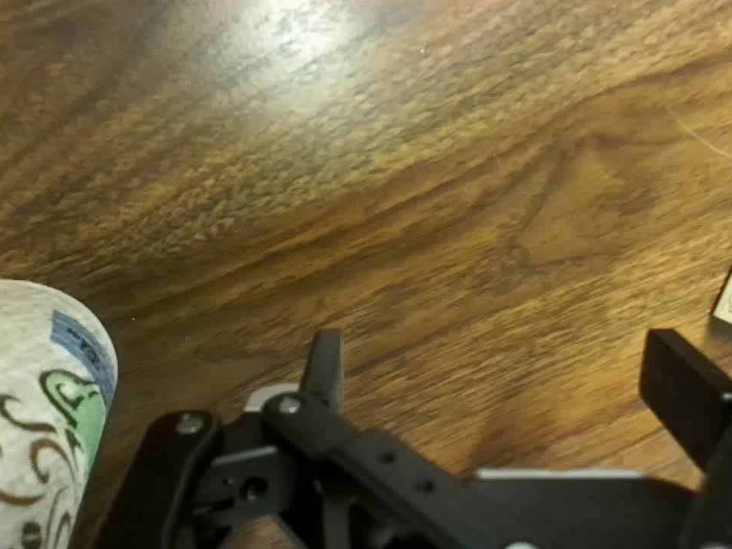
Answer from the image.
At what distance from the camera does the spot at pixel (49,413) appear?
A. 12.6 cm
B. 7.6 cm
A. 12.6 cm
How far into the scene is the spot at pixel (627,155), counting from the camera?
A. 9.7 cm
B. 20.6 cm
B. 20.6 cm
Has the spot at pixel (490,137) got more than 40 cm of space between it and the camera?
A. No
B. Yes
A. No
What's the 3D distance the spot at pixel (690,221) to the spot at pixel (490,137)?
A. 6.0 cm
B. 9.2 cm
B. 9.2 cm
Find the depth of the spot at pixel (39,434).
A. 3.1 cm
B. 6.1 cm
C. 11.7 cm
C. 11.7 cm
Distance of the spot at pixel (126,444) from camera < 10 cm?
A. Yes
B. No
B. No
